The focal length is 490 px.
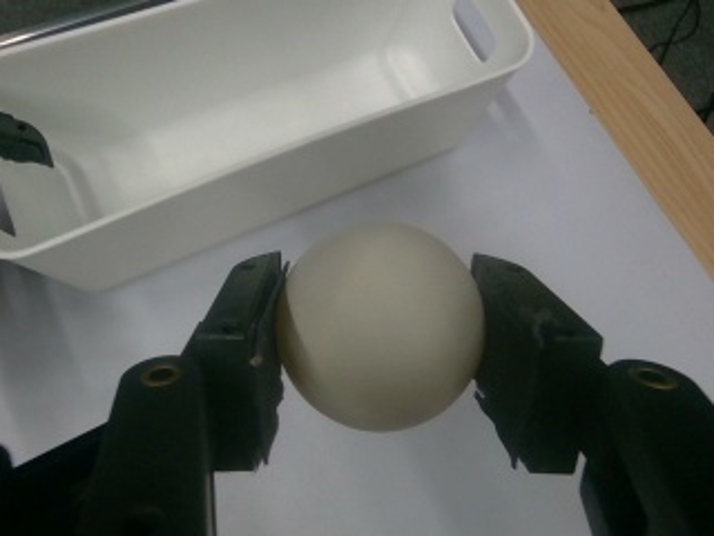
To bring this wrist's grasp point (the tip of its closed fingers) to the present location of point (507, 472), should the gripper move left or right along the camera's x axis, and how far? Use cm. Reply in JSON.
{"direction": "right", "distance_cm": 8.5}

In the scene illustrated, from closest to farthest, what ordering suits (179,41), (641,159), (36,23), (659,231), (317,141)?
1. (317,141)
2. (179,41)
3. (659,231)
4. (641,159)
5. (36,23)

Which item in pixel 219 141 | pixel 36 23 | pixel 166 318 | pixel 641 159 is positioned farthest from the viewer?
pixel 36 23

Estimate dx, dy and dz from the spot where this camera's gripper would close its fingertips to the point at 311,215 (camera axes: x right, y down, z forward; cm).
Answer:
(-3.2, -4.0, 19.8)

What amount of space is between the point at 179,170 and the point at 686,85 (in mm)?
1338

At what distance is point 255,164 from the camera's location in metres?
0.213

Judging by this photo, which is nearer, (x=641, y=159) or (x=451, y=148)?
(x=451, y=148)

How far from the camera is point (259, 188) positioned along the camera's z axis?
0.240 metres

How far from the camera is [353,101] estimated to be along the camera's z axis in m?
0.335

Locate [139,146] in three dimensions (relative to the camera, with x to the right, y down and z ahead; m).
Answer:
(-0.141, -0.079, 0.306)

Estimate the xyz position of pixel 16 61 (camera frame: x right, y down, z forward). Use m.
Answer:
(-0.160, -0.097, 0.217)

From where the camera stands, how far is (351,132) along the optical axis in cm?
22.9

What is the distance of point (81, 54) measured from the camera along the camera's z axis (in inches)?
9.06

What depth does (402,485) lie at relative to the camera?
0.277m

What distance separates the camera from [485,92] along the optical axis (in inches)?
10.16

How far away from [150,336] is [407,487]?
6.75 inches

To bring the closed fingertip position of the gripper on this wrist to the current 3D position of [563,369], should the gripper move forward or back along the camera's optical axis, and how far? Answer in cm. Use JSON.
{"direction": "back", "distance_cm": 4.1}

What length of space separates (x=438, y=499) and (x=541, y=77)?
0.983 ft

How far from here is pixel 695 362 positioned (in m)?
0.324

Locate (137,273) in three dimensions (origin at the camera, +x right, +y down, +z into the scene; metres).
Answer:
(-0.126, 0.003, 0.271)

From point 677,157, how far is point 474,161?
0.173 meters

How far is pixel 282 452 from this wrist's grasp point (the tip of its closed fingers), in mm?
191

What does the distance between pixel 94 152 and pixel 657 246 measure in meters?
0.378

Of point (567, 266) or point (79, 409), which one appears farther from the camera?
point (567, 266)

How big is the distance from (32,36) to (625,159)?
127.2 cm

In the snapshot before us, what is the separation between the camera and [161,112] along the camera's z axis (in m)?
0.296

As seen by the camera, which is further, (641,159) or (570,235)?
(641,159)
